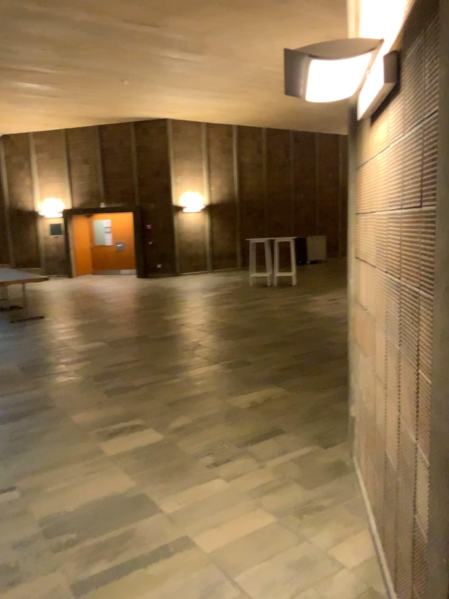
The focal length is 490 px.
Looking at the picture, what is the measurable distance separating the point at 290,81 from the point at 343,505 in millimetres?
2148

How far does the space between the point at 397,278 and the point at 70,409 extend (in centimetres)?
332

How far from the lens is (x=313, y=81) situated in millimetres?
2021

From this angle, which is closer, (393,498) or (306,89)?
(393,498)

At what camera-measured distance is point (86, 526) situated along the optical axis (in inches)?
102

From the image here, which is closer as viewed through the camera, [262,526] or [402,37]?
[402,37]

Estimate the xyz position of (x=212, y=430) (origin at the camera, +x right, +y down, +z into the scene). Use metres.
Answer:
(-0.09, 1.00, 3.72)

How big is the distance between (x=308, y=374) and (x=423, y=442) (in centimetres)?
357

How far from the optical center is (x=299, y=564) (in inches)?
88.5

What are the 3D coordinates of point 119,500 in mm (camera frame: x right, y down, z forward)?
(-606, 1157, 2822)

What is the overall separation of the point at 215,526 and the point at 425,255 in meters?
1.85

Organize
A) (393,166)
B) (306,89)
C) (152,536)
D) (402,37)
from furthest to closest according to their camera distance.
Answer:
(152,536) → (306,89) → (393,166) → (402,37)

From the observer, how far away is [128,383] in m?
4.85

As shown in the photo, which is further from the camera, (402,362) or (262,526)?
(262,526)

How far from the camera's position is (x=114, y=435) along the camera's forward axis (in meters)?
3.71

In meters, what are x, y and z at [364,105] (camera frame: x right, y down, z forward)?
(0.60, -0.83, 2.14)

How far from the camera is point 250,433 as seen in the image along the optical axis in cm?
366

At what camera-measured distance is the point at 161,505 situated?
9.06 feet

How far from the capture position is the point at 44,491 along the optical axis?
296 cm

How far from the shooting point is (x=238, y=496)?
2822mm

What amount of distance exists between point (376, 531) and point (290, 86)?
2.03 meters

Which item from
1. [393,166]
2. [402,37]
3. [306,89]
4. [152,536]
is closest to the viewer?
[402,37]

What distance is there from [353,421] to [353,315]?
0.67 metres
